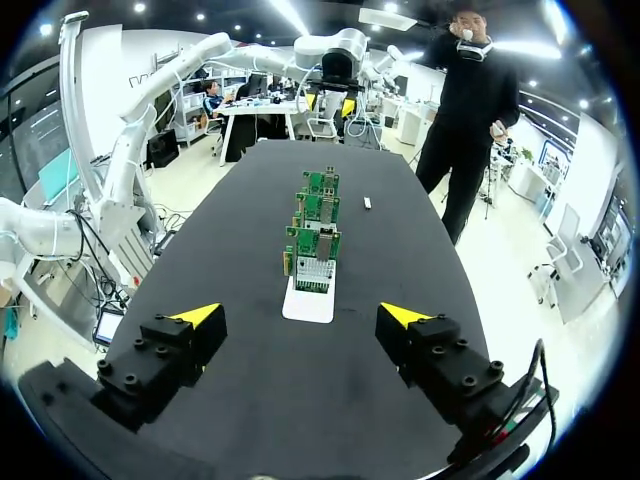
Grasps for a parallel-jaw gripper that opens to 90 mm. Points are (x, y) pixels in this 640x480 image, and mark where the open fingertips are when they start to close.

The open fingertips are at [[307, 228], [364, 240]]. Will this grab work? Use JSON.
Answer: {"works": false, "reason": "misses"}

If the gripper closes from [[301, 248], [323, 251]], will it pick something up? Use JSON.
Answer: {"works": false, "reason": "too_narrow"}

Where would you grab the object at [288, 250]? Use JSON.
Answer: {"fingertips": [[279, 239], [348, 255]]}

